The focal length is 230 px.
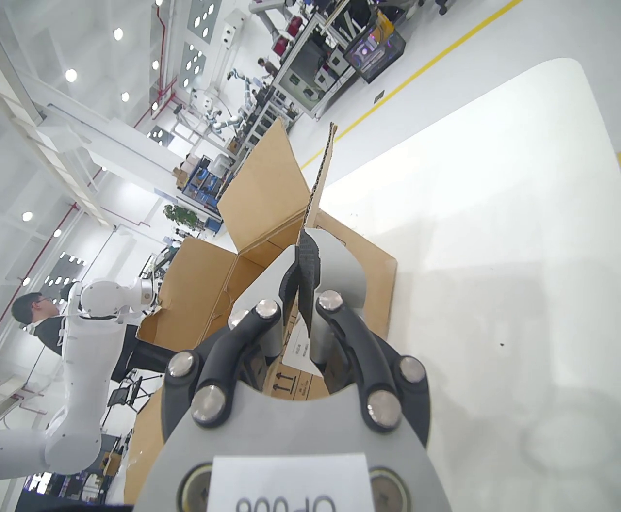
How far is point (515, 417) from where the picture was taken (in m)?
0.164

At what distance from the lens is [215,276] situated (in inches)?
18.19

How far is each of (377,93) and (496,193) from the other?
2.583 m

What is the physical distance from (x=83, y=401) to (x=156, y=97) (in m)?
7.625

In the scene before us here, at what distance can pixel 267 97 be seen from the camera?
15.704 ft

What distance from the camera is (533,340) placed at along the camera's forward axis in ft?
0.584

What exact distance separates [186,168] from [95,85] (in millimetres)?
2491

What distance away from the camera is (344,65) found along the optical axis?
113.83 inches

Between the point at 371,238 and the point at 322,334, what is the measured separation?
360 millimetres

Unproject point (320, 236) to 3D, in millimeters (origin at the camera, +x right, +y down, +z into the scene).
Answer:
(9, -5, 113)

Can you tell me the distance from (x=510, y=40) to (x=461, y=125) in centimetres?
153.8

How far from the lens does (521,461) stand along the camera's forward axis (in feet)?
0.481

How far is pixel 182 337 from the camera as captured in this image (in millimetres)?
413

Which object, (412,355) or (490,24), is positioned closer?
(412,355)

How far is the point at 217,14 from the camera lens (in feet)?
15.556

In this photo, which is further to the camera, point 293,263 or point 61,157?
point 61,157

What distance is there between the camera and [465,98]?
125.0cm

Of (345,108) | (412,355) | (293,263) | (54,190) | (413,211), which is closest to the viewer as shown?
(293,263)

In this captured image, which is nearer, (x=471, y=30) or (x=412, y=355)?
(x=412, y=355)

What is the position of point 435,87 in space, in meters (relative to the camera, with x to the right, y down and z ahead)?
(0.933, -1.102, 1.537)

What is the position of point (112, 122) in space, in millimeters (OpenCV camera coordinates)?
(-4026, -2624, 4743)

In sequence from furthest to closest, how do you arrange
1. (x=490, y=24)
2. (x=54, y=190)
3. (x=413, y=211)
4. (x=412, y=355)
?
(x=54, y=190), (x=490, y=24), (x=413, y=211), (x=412, y=355)

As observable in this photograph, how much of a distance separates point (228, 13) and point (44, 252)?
7.088m
